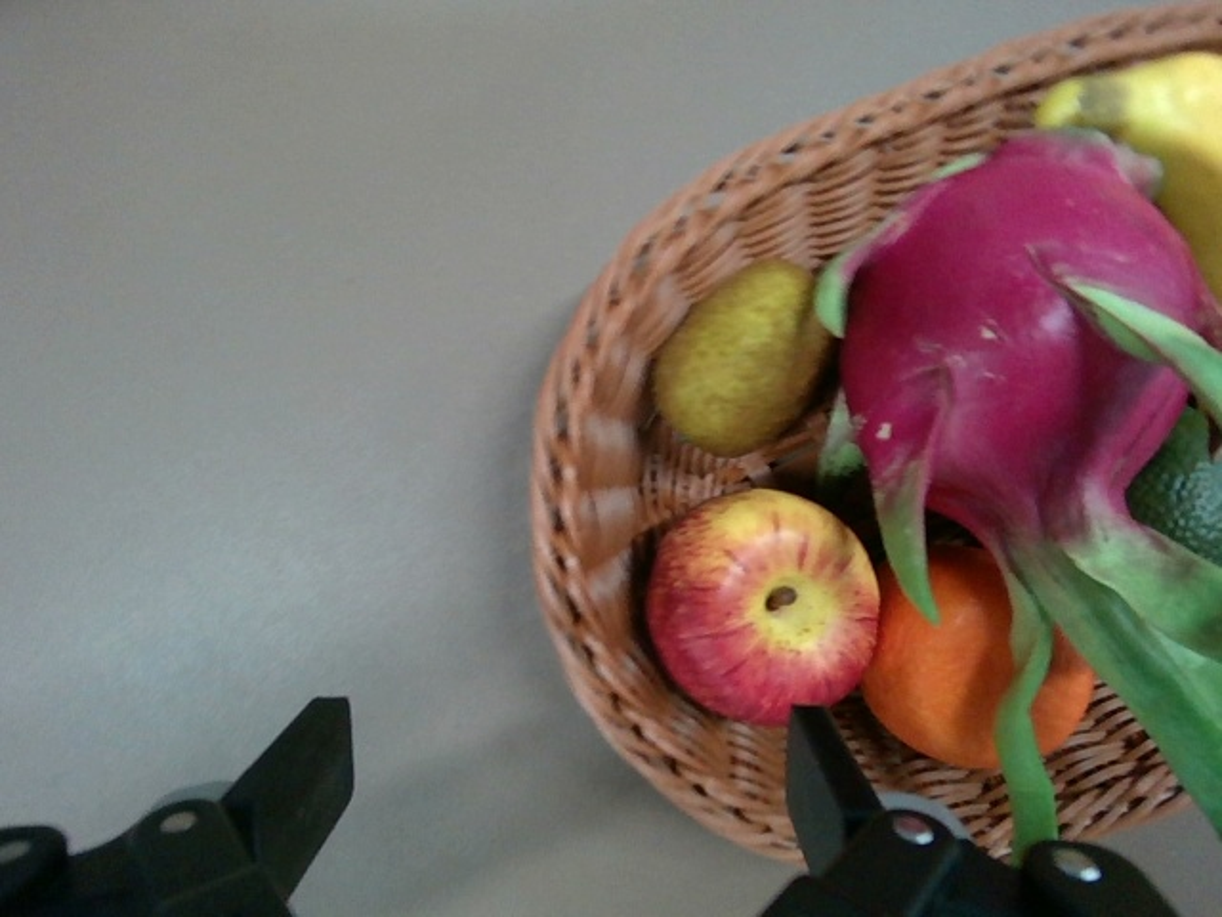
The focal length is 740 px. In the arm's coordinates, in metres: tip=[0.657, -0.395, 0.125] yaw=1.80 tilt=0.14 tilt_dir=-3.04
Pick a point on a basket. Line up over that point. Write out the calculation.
Basket: at (613, 476)
Spot straight below the gripper: (580, 680)
Error right in the image ≈ 0.013 m
Error up in the image ≈ 0.063 m
Image right, in the arm's axes = (cos(yaw), sin(yaw)) = (cos(1.80), sin(1.80)) = (-0.227, 0.974)
Image up, in the arm's axes = (-sin(yaw), cos(yaw)) = (-0.974, -0.227)
Move = error right × image right + error up × image up = 0.013 × (-0.227, 0.974) + 0.063 × (-0.974, -0.227) = (-0.064, -0.002) m
Target = tip + move = (0.657, -0.395) + (-0.064, -0.002) = (0.593, -0.397) m
Length of the move = √((-0.064)² + (-0.002)²) = 0.064 m
Lined up before the move (within 0.02 m)? 0.064 ≥ 0.02, so no
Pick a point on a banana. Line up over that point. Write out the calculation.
Banana: at (1159, 106)
Spot straight below the gripper: (580, 680)
Error right in the image ≈ 0.193 m
Error up in the image ≈ 0.180 m
Image right, in the arm's axes = (cos(yaw), sin(yaw)) = (cos(1.80), sin(1.80)) = (-0.227, 0.974)
Image up, in the arm's axes = (-sin(yaw), cos(yaw)) = (-0.974, -0.227)
Move = error right × image right + error up × image up = 0.193 × (-0.227, 0.974) + 0.180 × (-0.974, -0.227) = (-0.219, 0.147) m
Target = tip + move = (0.657, -0.395) + (-0.219, 0.147) = (0.438, -0.248) m
Length of the move = √((-0.219)² + 0.147²) = 0.264 m
Lined up before the move (within 0.02 m)? 0.264 ≥ 0.02, so no
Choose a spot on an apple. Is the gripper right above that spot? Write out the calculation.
Apple: at (760, 591)
Spot straight below the gripper: (580, 680)
Error right in the image ≈ 0.054 m
Error up in the image ≈ 0.028 m
Image right, in the arm's axes = (cos(yaw), sin(yaw)) = (cos(1.80), sin(1.80)) = (-0.227, 0.974)
Image up, in the arm's axes = (-sin(yaw), cos(yaw)) = (-0.974, -0.227)
Move = error right × image right + error up × image up = 0.054 × (-0.227, 0.974) + 0.028 × (-0.974, -0.227) = (-0.040, 0.046) m
Target = tip + move = (0.657, -0.395) + (-0.040, 0.046) = (0.617, -0.349) m
Length of the move = √((-0.040)² + 0.046²) = 0.061 m
Lined up (within 0.02 m)? 0.061 ≥ 0.02, so no
